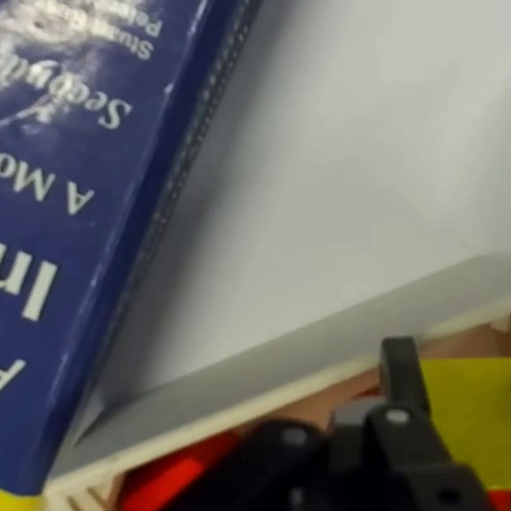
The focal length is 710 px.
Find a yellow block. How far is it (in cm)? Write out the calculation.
Pixel: (481, 389)
Edge pixels: (478, 358), (493, 489)
Size in the image = √((493 − 478)² + (489 − 358)²) = 132 px
Physical size ≈ 3.1 cm
Depth = focal length × physical size / size in the image = 710 × 3.1 / 132 = 16.7 cm
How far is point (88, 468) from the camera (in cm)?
19.2
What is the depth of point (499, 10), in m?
0.23
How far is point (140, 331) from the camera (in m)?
0.24
